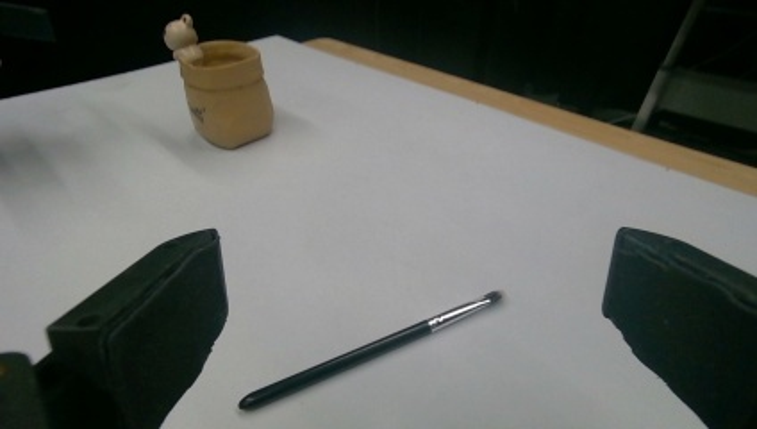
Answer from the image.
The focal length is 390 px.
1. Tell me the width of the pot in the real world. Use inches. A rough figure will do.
About 3 inches.
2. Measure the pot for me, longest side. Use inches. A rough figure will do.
About 4 inches.
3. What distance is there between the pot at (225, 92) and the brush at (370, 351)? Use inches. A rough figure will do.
About 10 inches.
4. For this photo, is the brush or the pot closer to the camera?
The brush.
